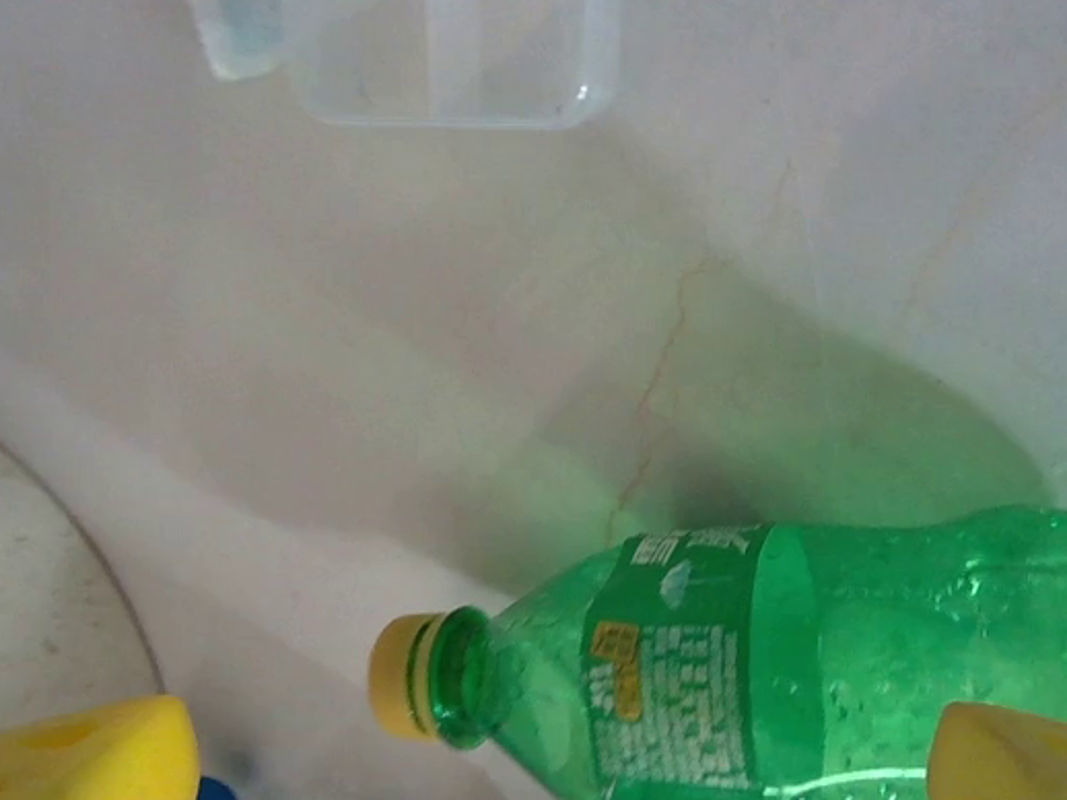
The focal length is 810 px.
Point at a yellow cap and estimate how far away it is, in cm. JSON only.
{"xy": [398, 664], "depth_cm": 18.3}
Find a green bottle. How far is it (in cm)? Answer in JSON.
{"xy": [724, 685], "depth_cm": 13.3}
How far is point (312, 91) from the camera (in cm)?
19.2
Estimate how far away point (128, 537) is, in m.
0.268
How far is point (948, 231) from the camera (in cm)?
15.0
